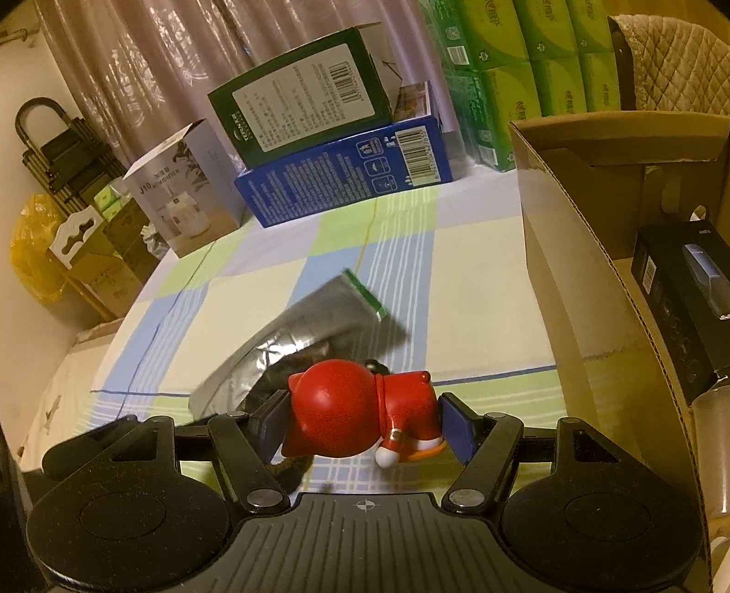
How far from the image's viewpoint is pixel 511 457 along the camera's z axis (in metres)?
0.069

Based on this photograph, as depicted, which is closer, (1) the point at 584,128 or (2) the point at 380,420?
(2) the point at 380,420

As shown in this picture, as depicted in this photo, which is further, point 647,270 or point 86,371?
point 86,371

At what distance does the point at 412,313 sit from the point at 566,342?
139 mm

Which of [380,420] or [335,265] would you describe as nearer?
[380,420]

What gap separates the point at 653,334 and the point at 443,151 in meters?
0.297

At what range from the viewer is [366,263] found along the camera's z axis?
1.138ft

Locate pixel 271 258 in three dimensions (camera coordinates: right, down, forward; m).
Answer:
(-0.118, -0.048, 0.423)

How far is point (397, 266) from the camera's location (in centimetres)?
32.9

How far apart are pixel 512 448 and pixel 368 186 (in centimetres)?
39.5

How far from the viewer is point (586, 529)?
0.040 m

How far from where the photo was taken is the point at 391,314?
0.943 ft

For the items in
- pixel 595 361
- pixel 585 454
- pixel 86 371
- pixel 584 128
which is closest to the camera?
pixel 585 454

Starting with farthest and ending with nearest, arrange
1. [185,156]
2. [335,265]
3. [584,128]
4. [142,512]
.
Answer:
[185,156]
[335,265]
[584,128]
[142,512]

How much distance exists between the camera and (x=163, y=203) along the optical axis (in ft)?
1.553

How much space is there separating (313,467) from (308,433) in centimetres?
11.7

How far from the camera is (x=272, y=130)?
15.05 inches

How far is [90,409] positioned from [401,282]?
0.457 meters

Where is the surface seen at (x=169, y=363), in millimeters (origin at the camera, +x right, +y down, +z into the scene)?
(-230, 75, 355)

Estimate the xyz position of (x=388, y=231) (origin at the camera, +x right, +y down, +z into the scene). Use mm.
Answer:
(26, -71, 373)

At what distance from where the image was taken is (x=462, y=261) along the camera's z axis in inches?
11.91

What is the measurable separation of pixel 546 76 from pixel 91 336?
68.03 inches

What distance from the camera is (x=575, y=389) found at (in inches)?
5.84
